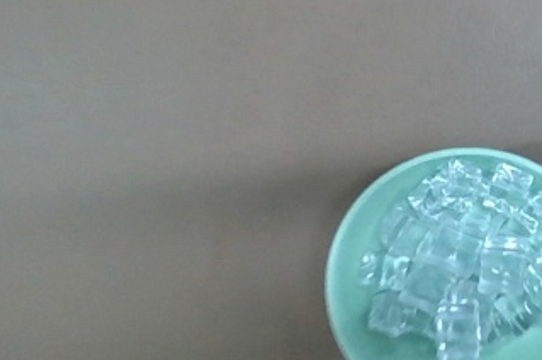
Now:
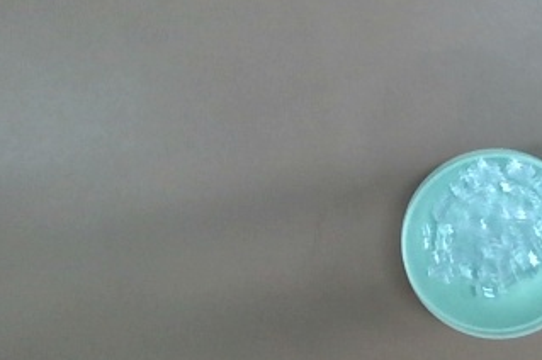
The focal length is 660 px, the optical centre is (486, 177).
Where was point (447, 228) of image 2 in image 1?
[399, 256]
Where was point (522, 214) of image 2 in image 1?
[510, 242]
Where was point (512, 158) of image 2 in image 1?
[500, 159]
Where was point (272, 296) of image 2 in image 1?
[150, 339]
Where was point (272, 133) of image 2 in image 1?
[158, 106]
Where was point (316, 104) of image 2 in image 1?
[223, 67]
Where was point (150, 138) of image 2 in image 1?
out of view
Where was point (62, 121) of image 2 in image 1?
out of view
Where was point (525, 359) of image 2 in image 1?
out of view
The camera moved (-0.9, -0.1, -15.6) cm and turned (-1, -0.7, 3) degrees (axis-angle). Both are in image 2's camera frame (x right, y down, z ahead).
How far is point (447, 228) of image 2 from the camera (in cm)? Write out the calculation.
Match in image 1: (399, 256)
Lens distortion: small
Without the rotation = (399, 256) rotated by (1, 0.7, -3) degrees = (411, 248)
Disparity in x = 411 - 447 = -36 px
Pixels from centre = 411 - 486 = -75 px
Depth = (focal length * move right - pixels from centre * move ahead) / disparity = (660 * (-0.9) - (-75) * (-15.6)) / (-36) = (-594 - 1170) / (-36) = -1764 / (-36) = 49.0 cm
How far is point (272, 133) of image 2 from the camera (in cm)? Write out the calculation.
Match in image 1: (158, 106)
Lens distortion: small
Without the rotation = (158, 106) rotated by (1, 0.7, -3) degrees = (164, 112)
Disparity in x = 164 - 272 = -108 px
Pixels from centre = 164 - 486 = -322 px
Depth = (focal length * move right - pixels from centre * move ahead) / disparity = (660 * (-0.9) - (-322) * (-15.6)) / (-108) = (-594 - 5023.2) / (-108) = -5617.2 / (-108) = 52.0 cm
